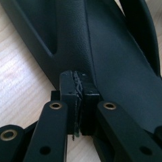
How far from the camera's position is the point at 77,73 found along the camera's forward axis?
10.0 cm

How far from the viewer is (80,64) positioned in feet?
0.331

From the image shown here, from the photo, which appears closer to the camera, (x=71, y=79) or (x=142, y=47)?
(x=71, y=79)

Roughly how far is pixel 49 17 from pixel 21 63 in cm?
4.8

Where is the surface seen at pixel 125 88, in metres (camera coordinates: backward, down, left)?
(-0.149, 0.008, -0.042)

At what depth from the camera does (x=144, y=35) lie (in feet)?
0.596

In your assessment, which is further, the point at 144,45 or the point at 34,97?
the point at 144,45

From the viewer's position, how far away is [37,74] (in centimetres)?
13.1

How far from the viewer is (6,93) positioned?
115 mm

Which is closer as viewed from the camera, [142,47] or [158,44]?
[142,47]

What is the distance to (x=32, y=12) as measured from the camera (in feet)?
0.388

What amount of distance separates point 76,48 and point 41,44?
3.0cm

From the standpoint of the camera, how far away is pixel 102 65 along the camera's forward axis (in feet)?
0.500

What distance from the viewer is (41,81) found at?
13.1cm

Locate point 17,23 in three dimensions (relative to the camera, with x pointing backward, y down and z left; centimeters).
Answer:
(-11.7, -4.9, 5.3)

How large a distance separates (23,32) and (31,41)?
0.041 feet
